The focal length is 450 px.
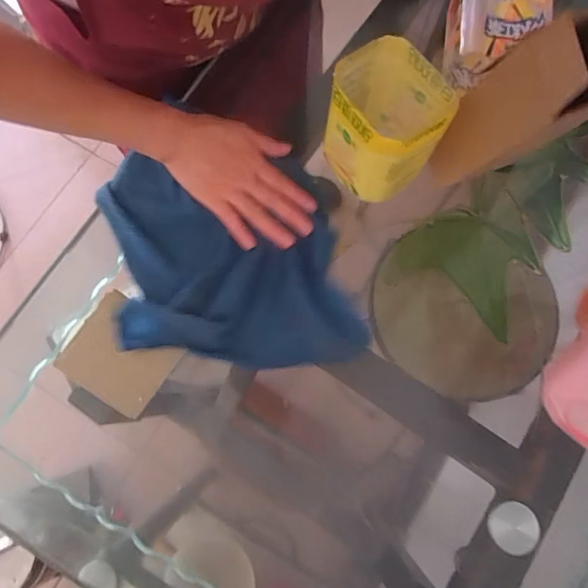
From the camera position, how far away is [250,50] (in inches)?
21.79

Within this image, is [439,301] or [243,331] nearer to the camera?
[243,331]

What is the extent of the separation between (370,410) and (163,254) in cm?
73.7

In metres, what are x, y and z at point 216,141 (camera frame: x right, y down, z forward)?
(-0.078, -0.153, 0.456)

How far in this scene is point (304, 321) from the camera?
438mm

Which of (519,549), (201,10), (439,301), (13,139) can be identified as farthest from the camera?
(13,139)

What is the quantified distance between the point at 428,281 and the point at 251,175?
13.81 inches

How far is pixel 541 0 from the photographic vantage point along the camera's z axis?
46.7cm

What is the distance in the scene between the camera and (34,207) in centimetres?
122.8

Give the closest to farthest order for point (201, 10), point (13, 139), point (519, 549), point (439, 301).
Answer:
point (201, 10)
point (519, 549)
point (439, 301)
point (13, 139)

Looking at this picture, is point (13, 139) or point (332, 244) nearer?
point (332, 244)

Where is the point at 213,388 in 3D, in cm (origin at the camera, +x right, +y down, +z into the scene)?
(-12.7, 15.0, 71.9)

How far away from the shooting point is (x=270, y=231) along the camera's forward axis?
465mm

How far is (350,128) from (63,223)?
1.091m

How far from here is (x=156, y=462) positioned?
105.2cm

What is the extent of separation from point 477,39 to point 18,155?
3.965ft

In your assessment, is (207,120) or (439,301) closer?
(207,120)

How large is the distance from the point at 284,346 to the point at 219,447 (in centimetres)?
69.6

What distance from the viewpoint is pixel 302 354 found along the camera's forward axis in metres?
0.426

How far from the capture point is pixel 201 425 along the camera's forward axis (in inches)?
27.42

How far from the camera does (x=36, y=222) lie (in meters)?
1.224

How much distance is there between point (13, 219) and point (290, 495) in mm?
1003

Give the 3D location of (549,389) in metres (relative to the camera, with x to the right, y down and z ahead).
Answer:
(0.191, 0.071, 0.338)
